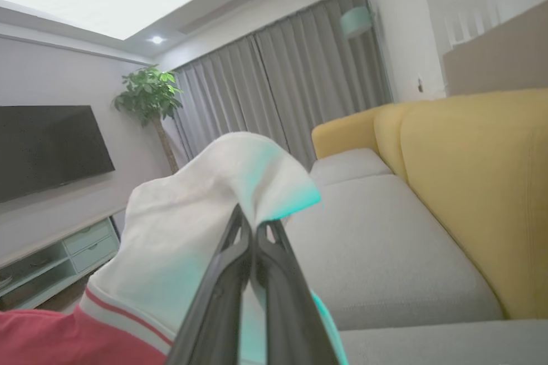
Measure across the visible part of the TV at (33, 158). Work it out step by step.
Physical span: about 70.9 cm
Opposite edges: (19, 106), (42, 190)
Span in the image = sqrt((42 - 19)^2 + (190 - 106)^2) = 87 px
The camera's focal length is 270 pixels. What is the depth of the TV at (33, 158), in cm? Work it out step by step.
Distance from the camera = focal length * physical span / span in the image = 270 * 70.9 / 87 = 220.0 cm
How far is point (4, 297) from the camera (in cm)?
169.3
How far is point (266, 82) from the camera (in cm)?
367.9
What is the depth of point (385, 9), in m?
2.429
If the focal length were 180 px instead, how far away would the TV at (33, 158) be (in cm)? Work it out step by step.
Distance from the camera = focal length * physical span / span in the image = 180 * 70.9 / 87 = 146.7 cm
